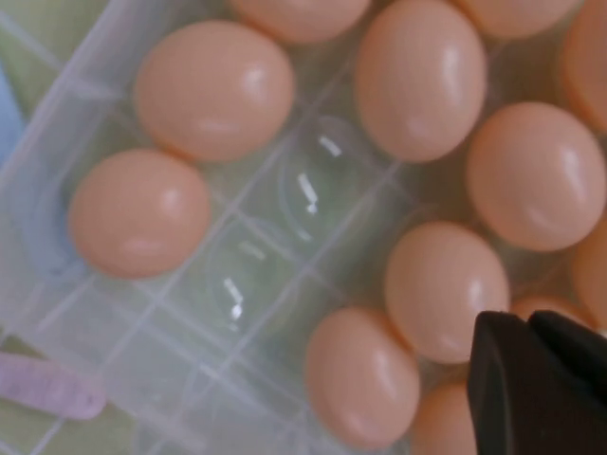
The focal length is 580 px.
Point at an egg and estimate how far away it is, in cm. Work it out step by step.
Position in the image: (445, 289)
Opposite edges: (404, 338), (482, 239)
Apparent size = √((482 - 404)² + (338 - 239)²) = 126 px
Actual size ≈ 4.6 cm
Depth = focal length × actual size / apparent size = 580 × 4.6 / 126 = 21.2 cm
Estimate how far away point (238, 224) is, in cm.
23.4
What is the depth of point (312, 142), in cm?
22.7
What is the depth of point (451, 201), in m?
0.233
